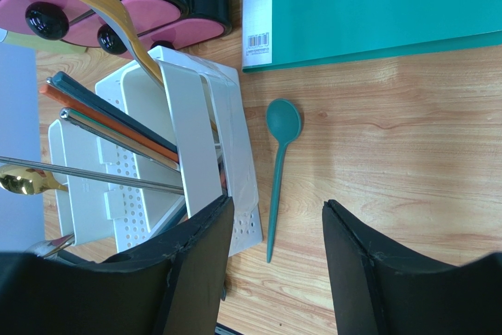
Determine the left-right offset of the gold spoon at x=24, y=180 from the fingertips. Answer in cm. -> 23.6 to the left
